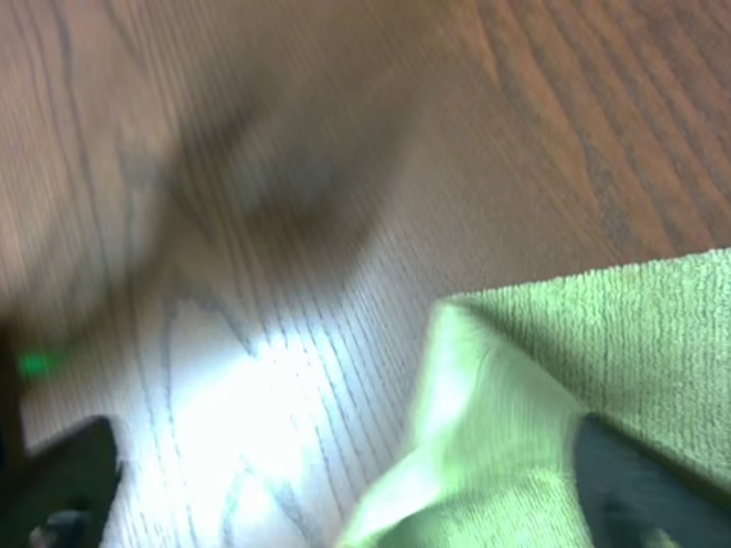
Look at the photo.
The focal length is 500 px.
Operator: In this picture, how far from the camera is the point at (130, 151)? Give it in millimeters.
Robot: 331mm
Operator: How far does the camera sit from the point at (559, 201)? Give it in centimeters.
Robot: 23.8cm
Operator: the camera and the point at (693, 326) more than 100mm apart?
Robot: Yes
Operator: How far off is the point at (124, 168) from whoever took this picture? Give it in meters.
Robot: 0.329m
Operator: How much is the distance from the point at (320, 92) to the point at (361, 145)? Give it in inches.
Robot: 1.8in
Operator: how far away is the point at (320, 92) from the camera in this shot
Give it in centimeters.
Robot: 29.0cm
